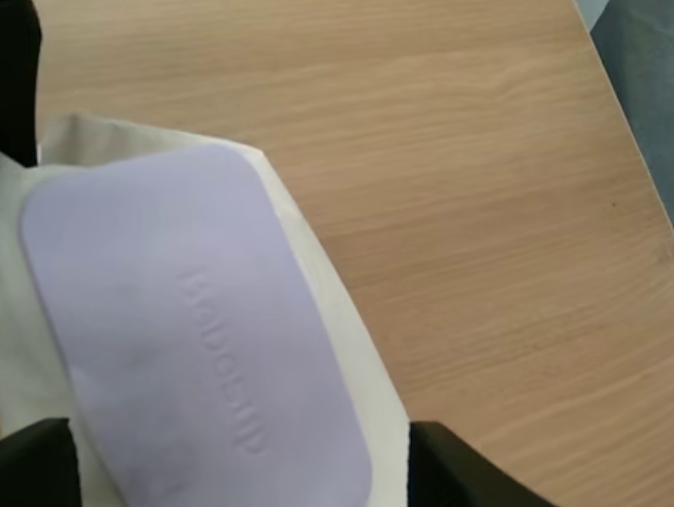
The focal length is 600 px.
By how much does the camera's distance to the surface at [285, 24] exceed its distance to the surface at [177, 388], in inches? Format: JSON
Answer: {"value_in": 5.7}
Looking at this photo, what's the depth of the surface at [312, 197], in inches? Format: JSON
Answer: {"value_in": 10.7}
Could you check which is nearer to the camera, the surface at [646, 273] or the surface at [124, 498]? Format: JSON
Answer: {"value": "surface at [124, 498]"}
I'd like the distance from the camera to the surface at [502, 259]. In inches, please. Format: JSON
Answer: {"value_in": 11.8}
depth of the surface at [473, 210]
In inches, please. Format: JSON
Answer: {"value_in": 11.9}
